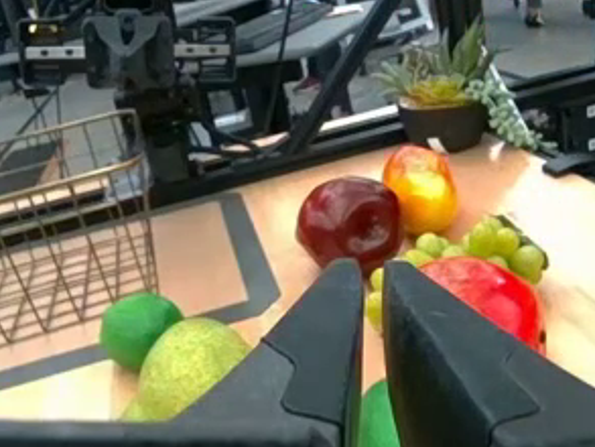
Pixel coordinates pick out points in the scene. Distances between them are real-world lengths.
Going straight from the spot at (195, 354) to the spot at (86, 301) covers 270 mm.
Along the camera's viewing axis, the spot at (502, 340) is 78 mm out.
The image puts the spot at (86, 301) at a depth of 562 mm.
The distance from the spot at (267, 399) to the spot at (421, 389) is 25 mm.
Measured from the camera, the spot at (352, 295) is 93 mm away.
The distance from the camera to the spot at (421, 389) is 81 mm.
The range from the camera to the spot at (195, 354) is 325 mm.
